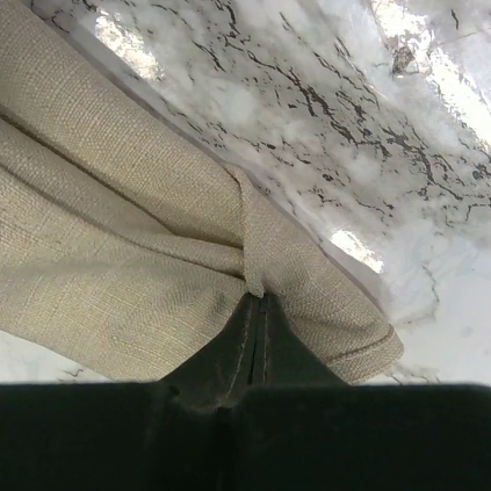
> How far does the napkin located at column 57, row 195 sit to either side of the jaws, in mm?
Probably 55 millimeters left.
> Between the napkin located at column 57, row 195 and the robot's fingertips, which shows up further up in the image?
The napkin located at column 57, row 195 is further up in the image.
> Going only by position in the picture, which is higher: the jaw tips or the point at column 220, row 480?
In the picture, the jaw tips appear higher than the point at column 220, row 480.
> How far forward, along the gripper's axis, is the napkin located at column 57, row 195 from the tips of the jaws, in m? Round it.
0.01 meters along the approach axis.
